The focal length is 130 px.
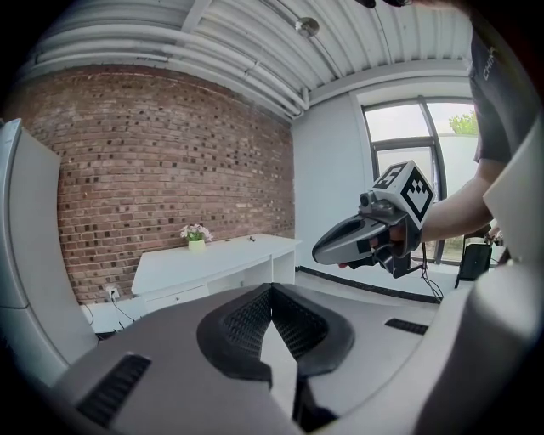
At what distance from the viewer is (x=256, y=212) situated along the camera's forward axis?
1.585m

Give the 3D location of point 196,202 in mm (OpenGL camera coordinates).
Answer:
(-698, 142, -1091)

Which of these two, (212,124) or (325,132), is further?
(325,132)

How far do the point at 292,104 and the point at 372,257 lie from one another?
87.43 inches

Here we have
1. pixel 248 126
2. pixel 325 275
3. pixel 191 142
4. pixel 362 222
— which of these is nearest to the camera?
pixel 362 222

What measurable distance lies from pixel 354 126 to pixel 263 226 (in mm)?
1866

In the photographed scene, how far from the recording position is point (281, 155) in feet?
6.132

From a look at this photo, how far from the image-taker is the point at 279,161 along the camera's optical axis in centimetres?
183.6

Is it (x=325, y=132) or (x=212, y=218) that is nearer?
(x=212, y=218)

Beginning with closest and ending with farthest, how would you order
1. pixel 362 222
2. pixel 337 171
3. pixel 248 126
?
pixel 362 222
pixel 248 126
pixel 337 171

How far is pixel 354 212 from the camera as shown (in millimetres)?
1517

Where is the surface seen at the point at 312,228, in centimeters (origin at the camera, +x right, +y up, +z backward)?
(62.9, -17.4, -195.5)

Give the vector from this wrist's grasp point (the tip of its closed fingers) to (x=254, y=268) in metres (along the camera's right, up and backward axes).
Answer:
(-0.174, -0.424, -1.058)

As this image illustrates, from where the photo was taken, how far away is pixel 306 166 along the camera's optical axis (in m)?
1.932

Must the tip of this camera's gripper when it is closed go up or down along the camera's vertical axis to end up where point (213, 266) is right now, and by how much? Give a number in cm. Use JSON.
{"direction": "down", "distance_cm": 22.6}

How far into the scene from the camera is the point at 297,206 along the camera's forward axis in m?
2.108

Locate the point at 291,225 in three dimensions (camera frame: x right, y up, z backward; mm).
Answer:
(314, -127, -2103)

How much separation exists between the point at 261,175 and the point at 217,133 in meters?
0.719

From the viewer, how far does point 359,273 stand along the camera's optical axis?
1492mm

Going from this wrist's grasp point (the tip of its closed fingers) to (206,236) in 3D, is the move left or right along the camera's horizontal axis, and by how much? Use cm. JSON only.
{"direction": "left", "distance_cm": 54.4}

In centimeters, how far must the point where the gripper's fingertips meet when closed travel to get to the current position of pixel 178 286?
68.4

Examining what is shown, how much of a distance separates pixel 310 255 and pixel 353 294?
0.856 metres

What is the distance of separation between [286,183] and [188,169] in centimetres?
137.3

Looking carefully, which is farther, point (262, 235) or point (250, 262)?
point (262, 235)

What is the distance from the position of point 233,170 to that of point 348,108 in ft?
6.045

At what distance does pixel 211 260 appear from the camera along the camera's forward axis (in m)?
0.760

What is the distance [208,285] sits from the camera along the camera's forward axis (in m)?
1.050
